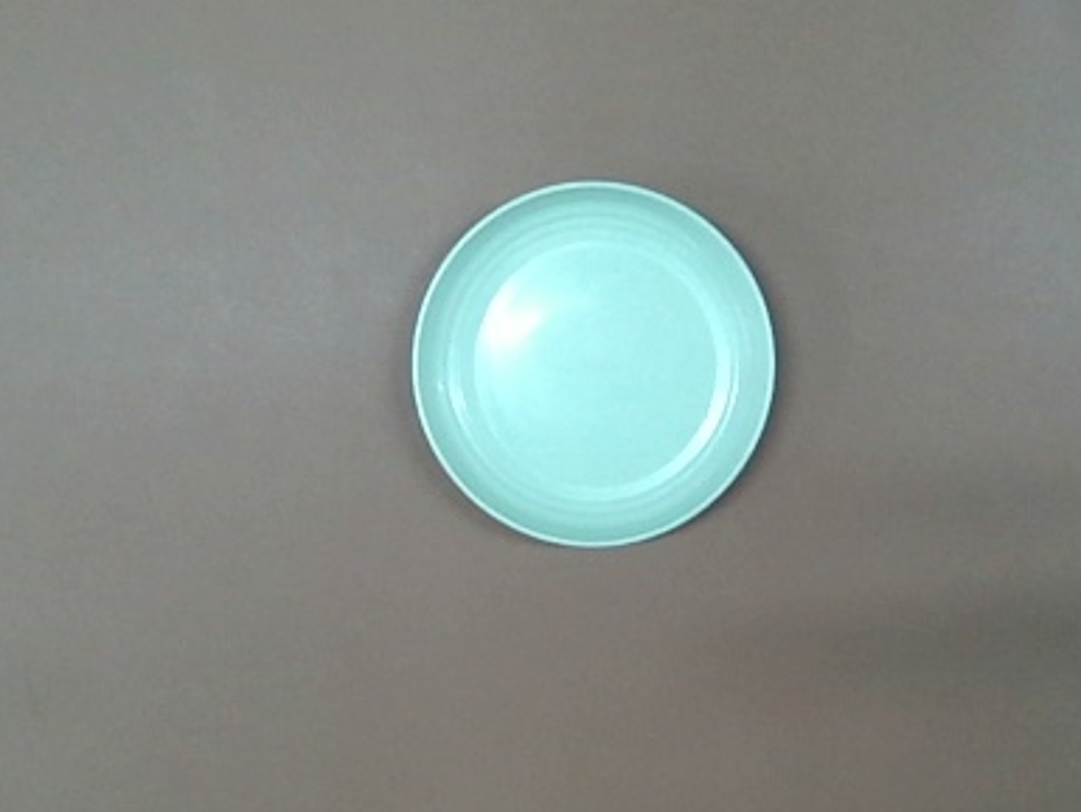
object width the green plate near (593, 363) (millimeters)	202
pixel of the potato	can't see any potato
